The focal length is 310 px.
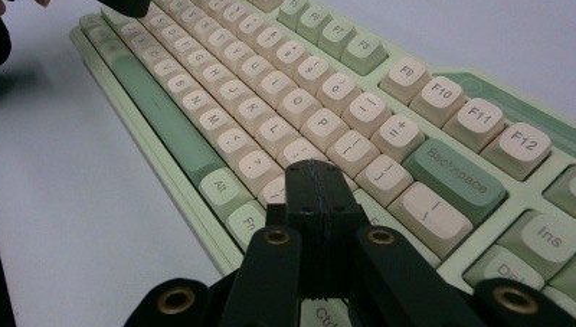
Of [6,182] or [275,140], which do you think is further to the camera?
[6,182]

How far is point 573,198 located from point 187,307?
137 mm

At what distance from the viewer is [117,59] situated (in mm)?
205

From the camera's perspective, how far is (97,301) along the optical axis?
5.90 inches

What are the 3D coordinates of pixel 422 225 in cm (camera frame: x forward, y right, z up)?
(12.0, 5.2, -2.4)

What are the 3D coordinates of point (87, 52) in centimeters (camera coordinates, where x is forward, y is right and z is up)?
(22.2, -14.5, 8.0)

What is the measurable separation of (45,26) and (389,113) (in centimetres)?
33.2

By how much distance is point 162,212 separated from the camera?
0.168 meters

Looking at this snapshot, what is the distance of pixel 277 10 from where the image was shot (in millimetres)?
205

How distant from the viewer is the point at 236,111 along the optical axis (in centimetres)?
16.7

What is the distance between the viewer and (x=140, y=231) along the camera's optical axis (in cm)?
16.4

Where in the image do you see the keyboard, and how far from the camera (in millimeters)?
(281, 87), 167 millimeters

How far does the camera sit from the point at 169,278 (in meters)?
0.148

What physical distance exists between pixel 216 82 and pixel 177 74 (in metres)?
0.029

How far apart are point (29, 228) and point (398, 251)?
0.685 feet

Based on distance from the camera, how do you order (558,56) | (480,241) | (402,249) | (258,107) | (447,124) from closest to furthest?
1. (402,249)
2. (480,241)
3. (447,124)
4. (258,107)
5. (558,56)

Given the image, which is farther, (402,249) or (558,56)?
(558,56)

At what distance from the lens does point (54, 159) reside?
203 mm
